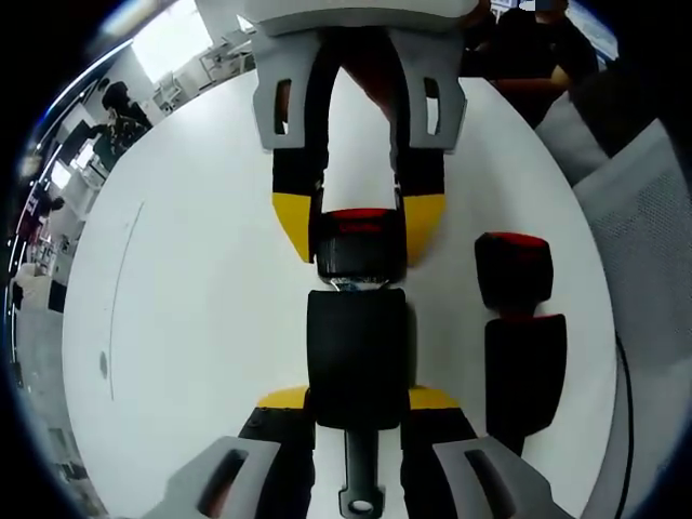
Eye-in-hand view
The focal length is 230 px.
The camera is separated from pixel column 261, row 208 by 17.9 centimeters.
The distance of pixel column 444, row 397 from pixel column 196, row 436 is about 19.8 centimeters.
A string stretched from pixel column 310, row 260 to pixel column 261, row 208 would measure 8.5 centimeters.
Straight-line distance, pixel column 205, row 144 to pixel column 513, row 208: 38.3 centimeters.
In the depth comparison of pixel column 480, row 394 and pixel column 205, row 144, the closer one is pixel column 480, row 394.
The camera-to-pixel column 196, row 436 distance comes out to 12.2 centimeters.
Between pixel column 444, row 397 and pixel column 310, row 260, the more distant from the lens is pixel column 310, row 260.
